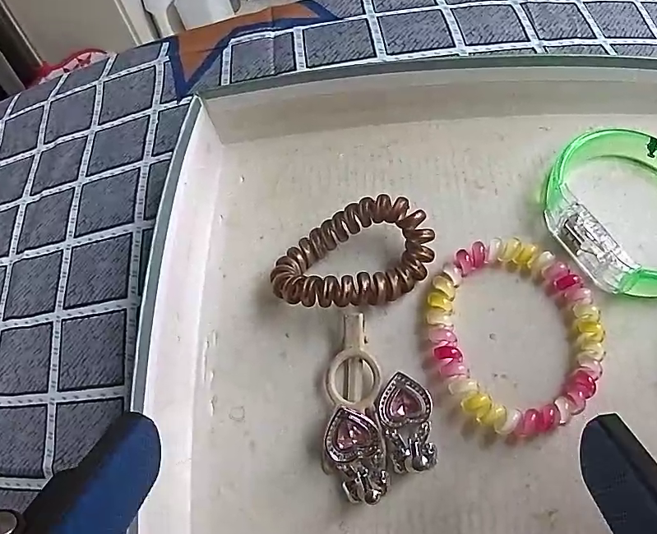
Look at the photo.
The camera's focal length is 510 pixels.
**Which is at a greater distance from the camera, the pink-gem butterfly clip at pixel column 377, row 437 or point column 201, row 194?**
Point column 201, row 194 is the more distant one.

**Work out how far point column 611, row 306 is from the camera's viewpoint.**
6.6 inches or so.

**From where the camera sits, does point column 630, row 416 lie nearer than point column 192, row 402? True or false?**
true

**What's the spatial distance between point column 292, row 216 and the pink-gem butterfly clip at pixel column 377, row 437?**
About 3.8 inches apart.

